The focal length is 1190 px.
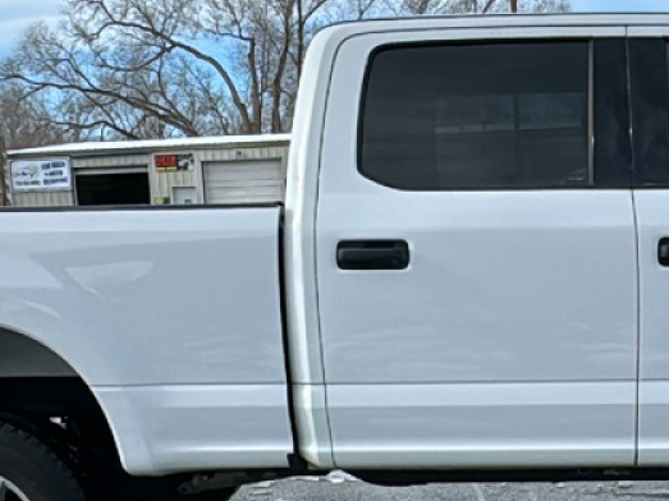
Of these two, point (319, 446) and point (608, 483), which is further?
point (608, 483)

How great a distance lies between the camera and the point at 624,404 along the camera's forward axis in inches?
149

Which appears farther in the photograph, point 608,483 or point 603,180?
point 608,483

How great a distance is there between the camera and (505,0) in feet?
130

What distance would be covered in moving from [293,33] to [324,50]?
151 feet

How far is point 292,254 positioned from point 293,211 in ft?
0.48

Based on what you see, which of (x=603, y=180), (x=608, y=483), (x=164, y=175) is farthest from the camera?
(x=164, y=175)

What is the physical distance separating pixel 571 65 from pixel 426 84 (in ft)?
1.63

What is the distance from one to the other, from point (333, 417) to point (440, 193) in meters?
0.82

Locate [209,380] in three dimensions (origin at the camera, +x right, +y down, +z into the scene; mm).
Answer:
(-403, 433, 4058)

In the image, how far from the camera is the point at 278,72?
51597 millimetres

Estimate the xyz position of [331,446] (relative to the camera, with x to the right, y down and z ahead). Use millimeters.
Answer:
(-4, 657, 4012)

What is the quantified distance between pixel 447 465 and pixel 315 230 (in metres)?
0.90

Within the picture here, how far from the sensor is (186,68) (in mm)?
53284

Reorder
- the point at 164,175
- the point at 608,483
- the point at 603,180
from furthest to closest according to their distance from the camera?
the point at 164,175 → the point at 608,483 → the point at 603,180

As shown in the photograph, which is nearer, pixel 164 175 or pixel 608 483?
pixel 608 483

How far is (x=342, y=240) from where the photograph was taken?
394cm

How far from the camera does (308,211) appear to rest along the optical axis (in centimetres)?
399

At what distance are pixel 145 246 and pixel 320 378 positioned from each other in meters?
0.71

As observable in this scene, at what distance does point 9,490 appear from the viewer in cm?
424

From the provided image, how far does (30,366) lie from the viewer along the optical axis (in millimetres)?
4320

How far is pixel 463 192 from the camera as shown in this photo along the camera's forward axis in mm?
3940

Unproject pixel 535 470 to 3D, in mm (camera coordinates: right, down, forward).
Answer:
(674, 744, 3938)
